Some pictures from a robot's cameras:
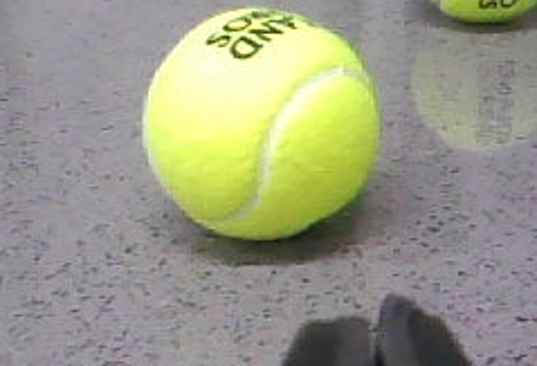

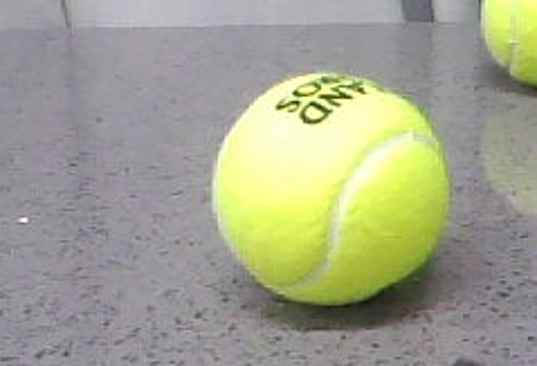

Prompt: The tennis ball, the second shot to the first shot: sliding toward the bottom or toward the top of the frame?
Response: toward the top

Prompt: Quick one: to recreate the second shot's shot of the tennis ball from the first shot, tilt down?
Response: no

